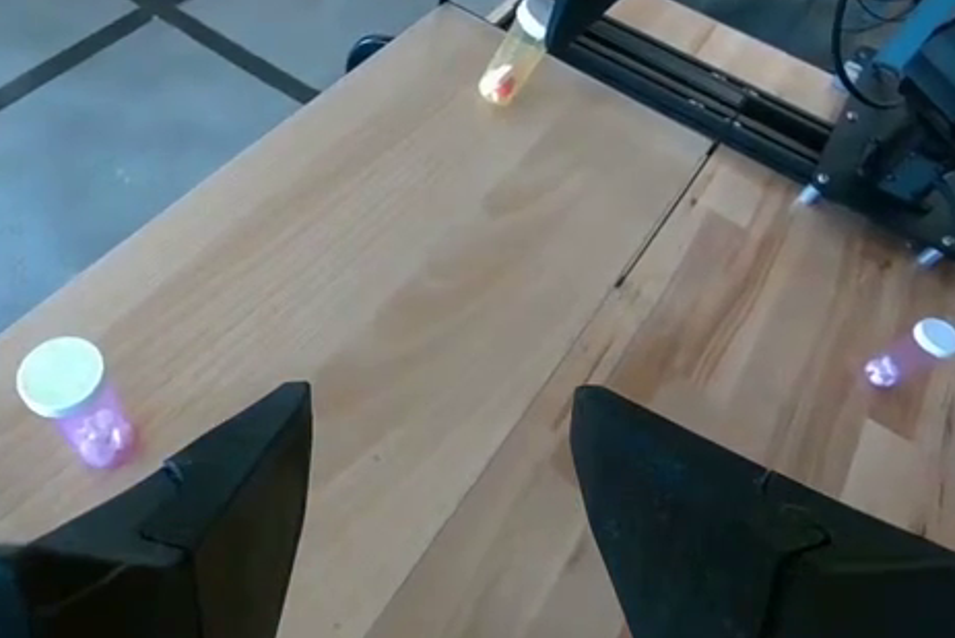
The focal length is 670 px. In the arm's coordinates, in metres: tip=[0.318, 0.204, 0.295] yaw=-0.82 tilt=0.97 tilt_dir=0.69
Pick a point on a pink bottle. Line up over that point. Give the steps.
Pink bottle: at (79, 399)
Going straight down, the gripper lands at: (385, 611)
Gap right in the picture ≈ -0.101 m
Gap up in the picture ≈ 0.048 m
Picture right, in the arm's axes = (cos(yaw), sin(yaw)) = (cos(-0.82), sin(-0.82)) = (0.682, -0.731)
Picture up, in the arm's axes = (-sin(yaw), cos(yaw)) = (0.731, 0.682)
Move = gap right · picture right + gap up · picture up = -0.101 · (0.682, -0.731) + 0.048 · (0.731, 0.682) = (-0.034, 0.107) m
New position = tip + move = (0.318, 0.204) + (-0.034, 0.107) = (0.284, 0.311) m
Distance to move = √((-0.034)² + 0.107²) = 0.112 m
Lined up to begin with (within 0.02 m)? 0.112 ≥ 0.02, so no
